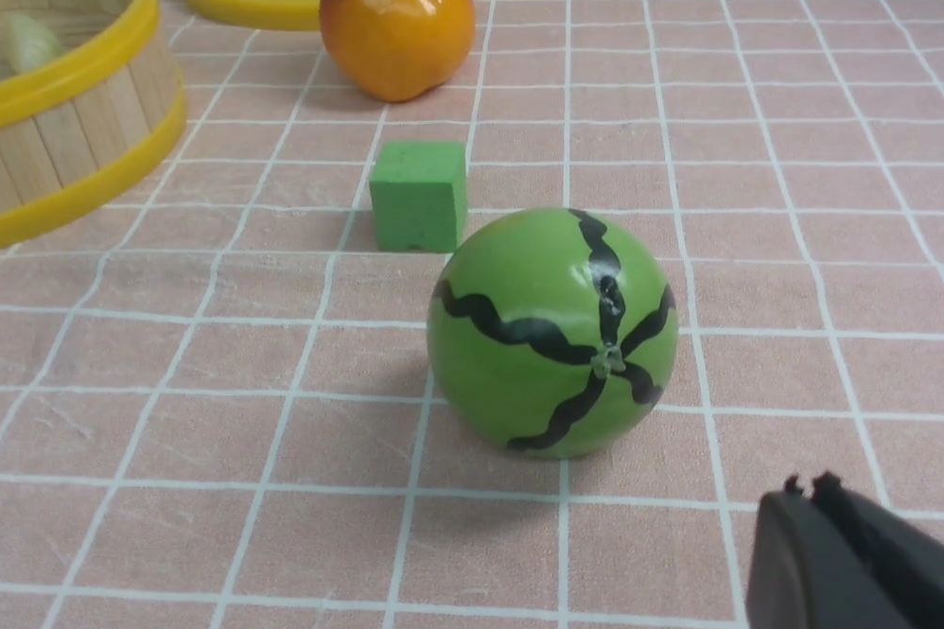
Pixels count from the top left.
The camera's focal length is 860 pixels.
Query: Hey, how wide's the toy watermelon located at 550,311? Tell me briefly.
Result: Close to 74 mm.
